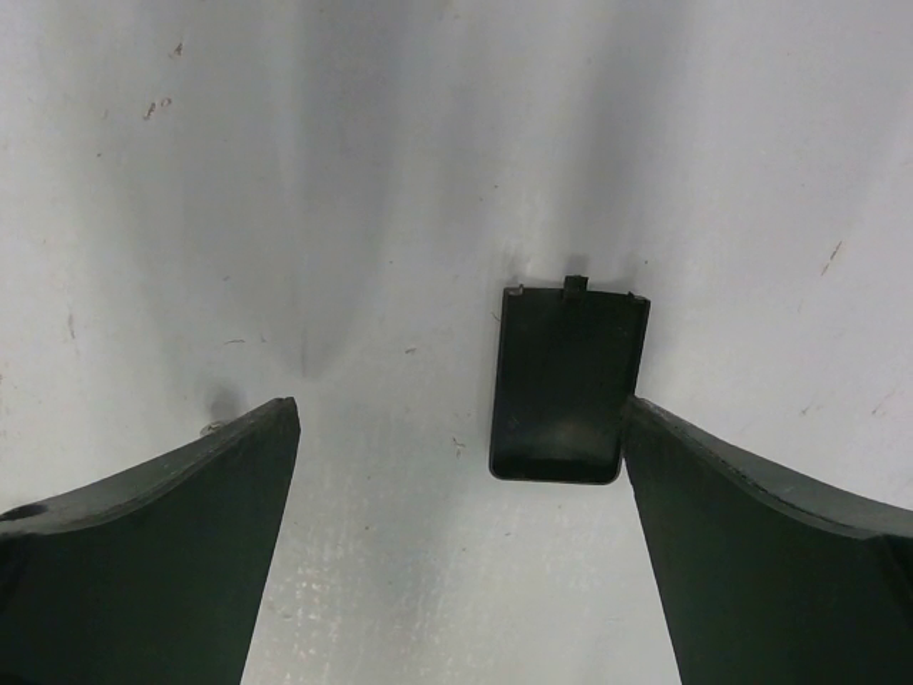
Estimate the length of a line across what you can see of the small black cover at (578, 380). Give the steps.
True size ≈ 4.0 cm
Endpoints: (495, 373), (634, 386)
Apparent size = √((634 - 495)² + (386 - 373)²) = 140 px
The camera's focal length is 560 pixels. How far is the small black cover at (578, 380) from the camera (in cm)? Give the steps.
Distance = focal length × true size / apparent size = 560 × 4.0 / 140 = 16.0 cm
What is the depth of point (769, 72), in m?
0.132
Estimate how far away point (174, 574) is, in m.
0.086
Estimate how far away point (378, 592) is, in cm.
18.5
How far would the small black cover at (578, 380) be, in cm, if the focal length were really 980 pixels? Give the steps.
Distance = focal length × true size / apparent size = 980 × 4.0 / 140 = 28.0 cm
